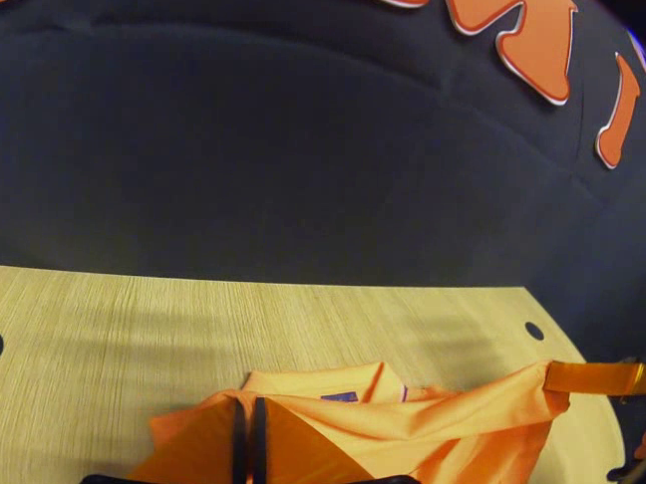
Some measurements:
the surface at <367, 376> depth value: 12.3 in
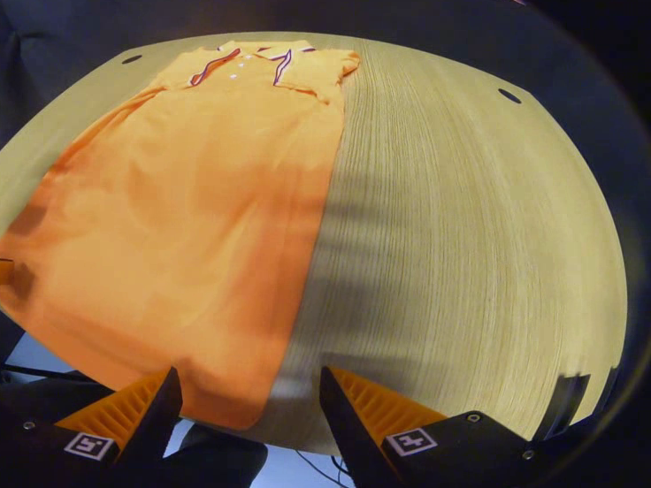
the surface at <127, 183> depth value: 8.1 in
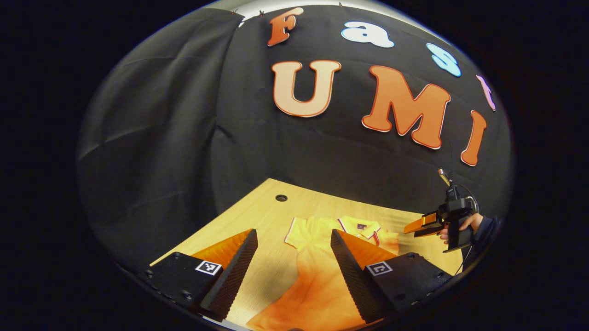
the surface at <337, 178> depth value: 26.8 in
